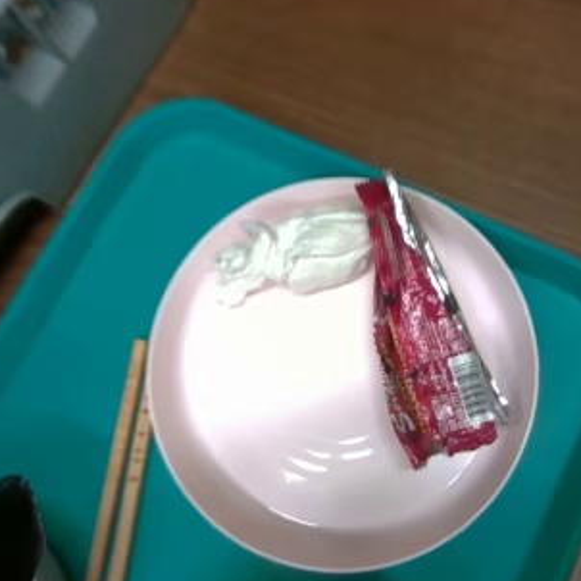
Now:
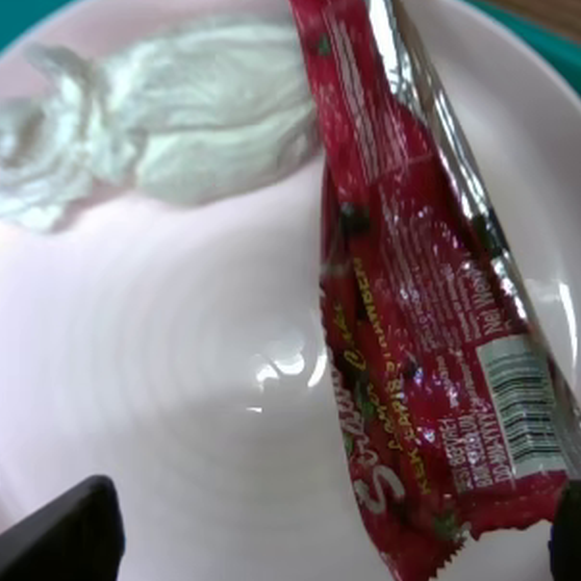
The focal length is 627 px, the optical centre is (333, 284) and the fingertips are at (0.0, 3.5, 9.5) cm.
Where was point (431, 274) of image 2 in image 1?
[425, 324]
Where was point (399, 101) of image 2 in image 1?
[408, 244]
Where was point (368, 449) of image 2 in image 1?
[397, 402]
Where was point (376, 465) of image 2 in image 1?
[400, 411]
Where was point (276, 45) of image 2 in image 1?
[355, 221]
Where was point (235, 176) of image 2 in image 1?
[333, 278]
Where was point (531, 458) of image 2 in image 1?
[477, 415]
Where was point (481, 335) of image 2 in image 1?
[450, 353]
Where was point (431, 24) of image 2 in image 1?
[424, 212]
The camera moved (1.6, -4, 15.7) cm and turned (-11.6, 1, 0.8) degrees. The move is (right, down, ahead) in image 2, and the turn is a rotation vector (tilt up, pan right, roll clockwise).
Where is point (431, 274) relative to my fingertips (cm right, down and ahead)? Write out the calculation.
Same point in image 1: (425, 324)
Lens distortion: small
Corrected for the turn = (425, 324) rotated by (11.6, -1, -0.8) degrees = (414, 195)
Shift in y = 195 - 274 = -79 px
Pixels from centre = 195 - 284 = -89 px
Depth = (focal length * move down - pixels from centre * move ahead) / shift = (627 * (-4) - (-89) * 15.7) / (-79) = (-2508 - (-1397.3)) / (-79) = -1110.7 / (-79) = 14.1 cm
Right of the camera = (x - centre x) * depth / focal length = (431 - 333) * 14.1 / 627 = 2.2 cm
Down from the camera = (y - centre y) * depth / focal length = (274 - 284) * 14.1 / 627 = -0.2 cm
From the fingertips = (right, down, depth) - fingertips = (2.2, -0.2, 14.1) - (0.0, 3.5, 9.5) = (2.2, -3.7, 4.6) cm
Between the fingers? no
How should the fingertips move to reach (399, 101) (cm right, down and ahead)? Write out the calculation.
Same point in image 1: (408, 244)
Lens distortion: small, but the point shifts too little to triangulate reliably
Estimated depth ≈ 12.8 cm
Right of the camera = (x - centre x) * depth / focal length = (399 - 333) * 12.8 / 627 = 1.3 cm
Down from the camera = (y - centre y) * depth / focal length = (101 - 284) * 12.8 / 627 = -3.7 cm
From the fingertips = (right, down, depth) - fingertips = (1.3, -3.7, 12.8) - (0.0, 3.5, 9.5) = (1.3, -7.2, 3.3) cm
Between the fingers? no
